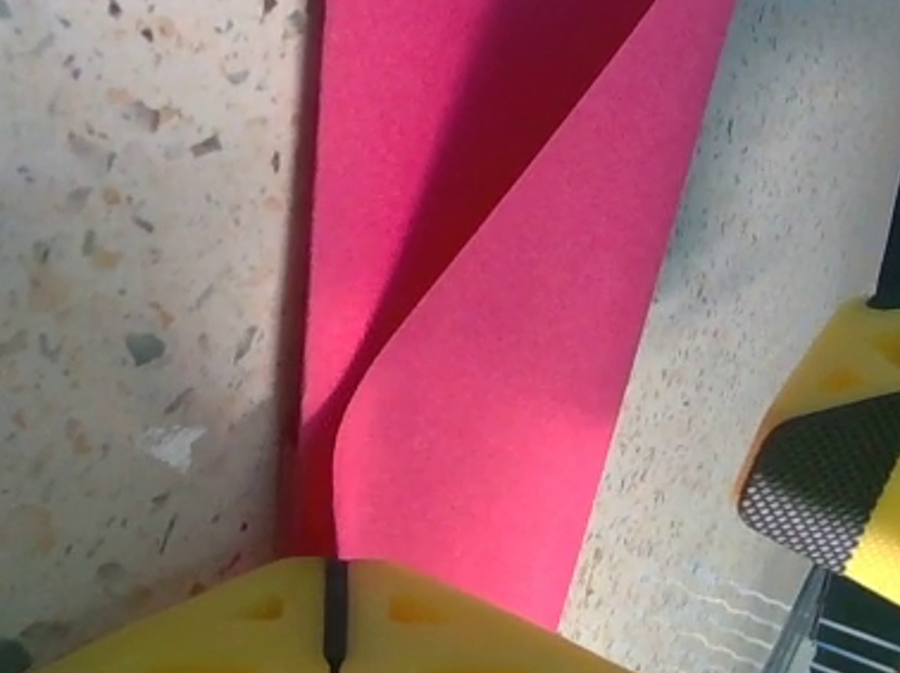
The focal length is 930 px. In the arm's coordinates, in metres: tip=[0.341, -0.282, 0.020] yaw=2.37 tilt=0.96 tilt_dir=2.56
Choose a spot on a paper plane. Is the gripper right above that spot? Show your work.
Paper plane: pixel (470, 296)
Spot straight below the gripper: (271, 577)
Gap right in the picture: about 0.027 m
Gap up in the picture: about 0.025 m
Picture right, in the arm's axes = (cos(yaw), sin(yaw)) = (cos(2.37), sin(2.37)) = (-0.717, 0.697)
Picture up, in the arm's axes = (-sin(yaw), cos(yaw)) = (-0.697, -0.717)
Move = gap right * picture right + gap up * picture up = 0.027 * (-0.717, 0.697) + 0.025 * (-0.697, -0.717) = (-0.037, 0.001) m
New position = tip + move = (0.341, -0.282) + (-0.037, 0.001) = (0.304, -0.281) m
Length of the move = sqrt((-0.037)^2 + 0.001^2) = 0.037 m
Lined up (within 0.02 m)? 0.037 >= 0.02, so no
